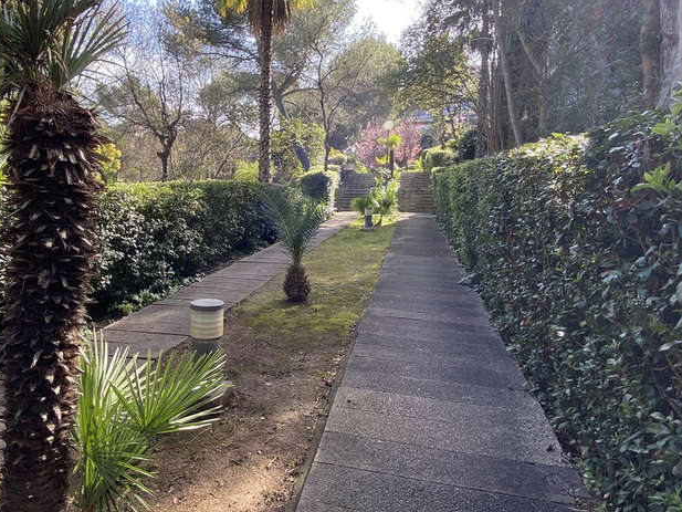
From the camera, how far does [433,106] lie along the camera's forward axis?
1844cm

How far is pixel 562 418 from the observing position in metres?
3.45

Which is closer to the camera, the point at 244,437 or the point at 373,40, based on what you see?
the point at 244,437

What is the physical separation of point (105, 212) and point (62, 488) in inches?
169

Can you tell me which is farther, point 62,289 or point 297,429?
point 297,429

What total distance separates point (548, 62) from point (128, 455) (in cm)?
1244

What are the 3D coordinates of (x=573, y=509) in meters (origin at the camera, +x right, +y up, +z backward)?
(1.17, -1.31, -2.74)

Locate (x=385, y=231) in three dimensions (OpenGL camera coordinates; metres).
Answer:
(1.18, 0.75, -14.43)

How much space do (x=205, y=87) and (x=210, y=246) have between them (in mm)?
12019

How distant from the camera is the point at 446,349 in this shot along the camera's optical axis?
16.3ft

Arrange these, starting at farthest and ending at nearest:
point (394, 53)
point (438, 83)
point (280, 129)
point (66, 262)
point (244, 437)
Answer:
point (394, 53) > point (280, 129) > point (438, 83) > point (244, 437) > point (66, 262)

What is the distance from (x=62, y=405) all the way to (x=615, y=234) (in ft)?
8.50

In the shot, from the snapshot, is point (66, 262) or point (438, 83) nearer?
point (66, 262)

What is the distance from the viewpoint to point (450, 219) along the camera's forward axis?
11.5 meters

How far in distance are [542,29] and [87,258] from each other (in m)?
12.2

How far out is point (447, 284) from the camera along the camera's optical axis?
7.81 m

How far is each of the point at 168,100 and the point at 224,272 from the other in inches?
431

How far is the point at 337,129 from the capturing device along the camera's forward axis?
108ft

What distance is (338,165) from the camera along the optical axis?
29013 mm

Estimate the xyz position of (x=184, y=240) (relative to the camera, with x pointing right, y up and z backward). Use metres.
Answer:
(-2.54, 0.25, -7.25)

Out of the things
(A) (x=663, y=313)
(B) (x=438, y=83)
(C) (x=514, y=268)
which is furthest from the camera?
(B) (x=438, y=83)

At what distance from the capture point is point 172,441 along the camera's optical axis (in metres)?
3.17

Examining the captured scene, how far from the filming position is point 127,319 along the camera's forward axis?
546 cm
